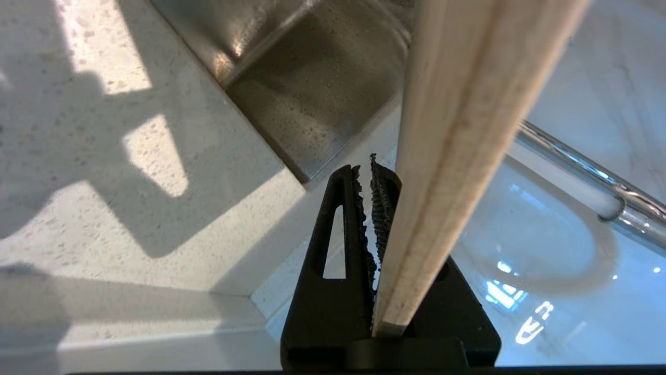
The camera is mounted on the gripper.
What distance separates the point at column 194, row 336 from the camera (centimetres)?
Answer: 30.8 centimetres
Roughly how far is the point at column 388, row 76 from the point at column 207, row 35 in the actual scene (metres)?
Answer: 0.236 metres
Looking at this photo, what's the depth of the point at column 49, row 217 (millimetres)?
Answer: 183 millimetres
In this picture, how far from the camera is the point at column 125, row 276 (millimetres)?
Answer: 258 millimetres
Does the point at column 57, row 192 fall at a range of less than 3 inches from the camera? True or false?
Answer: false
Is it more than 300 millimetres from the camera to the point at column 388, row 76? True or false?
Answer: true
